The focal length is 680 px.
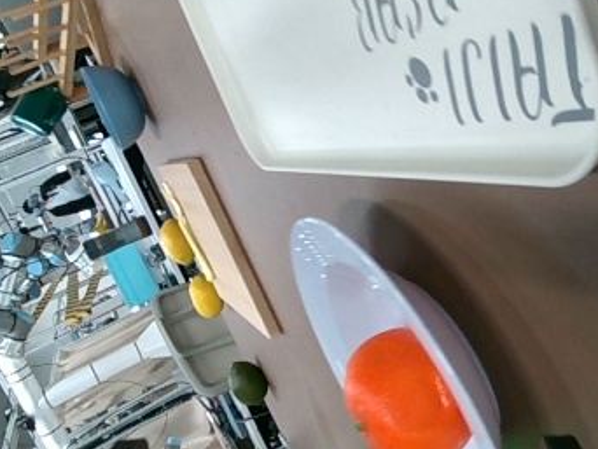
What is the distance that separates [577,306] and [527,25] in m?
0.106

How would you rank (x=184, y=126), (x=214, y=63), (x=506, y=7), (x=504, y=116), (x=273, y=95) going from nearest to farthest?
1. (x=506, y=7)
2. (x=504, y=116)
3. (x=273, y=95)
4. (x=214, y=63)
5. (x=184, y=126)

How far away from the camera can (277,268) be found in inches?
27.41

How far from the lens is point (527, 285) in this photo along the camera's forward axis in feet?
0.858

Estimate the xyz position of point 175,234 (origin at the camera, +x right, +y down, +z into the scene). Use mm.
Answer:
(-205, 17, 1192)

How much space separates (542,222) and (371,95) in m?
0.107

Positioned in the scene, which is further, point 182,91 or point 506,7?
point 182,91

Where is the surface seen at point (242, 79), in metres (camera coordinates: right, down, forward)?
(-0.038, -0.101, 0.475)

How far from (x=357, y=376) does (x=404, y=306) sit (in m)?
0.078

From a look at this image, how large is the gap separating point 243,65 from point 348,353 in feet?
0.683

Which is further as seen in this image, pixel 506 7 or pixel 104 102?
pixel 104 102

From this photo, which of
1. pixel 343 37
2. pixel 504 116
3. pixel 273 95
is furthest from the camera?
pixel 273 95

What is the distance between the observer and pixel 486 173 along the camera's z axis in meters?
0.228

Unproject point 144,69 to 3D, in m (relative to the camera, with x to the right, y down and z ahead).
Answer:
(-0.194, -0.198, 0.887)

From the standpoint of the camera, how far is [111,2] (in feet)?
2.931

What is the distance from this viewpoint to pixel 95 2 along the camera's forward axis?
3.364 ft

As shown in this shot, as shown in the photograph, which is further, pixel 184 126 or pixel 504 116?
pixel 184 126

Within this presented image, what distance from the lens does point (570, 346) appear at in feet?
0.827

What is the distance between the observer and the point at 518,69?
201 mm

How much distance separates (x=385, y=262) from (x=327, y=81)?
118 mm

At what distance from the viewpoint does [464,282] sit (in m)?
0.314

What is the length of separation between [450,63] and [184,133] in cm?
63.0

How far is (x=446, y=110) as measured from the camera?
9.90 inches
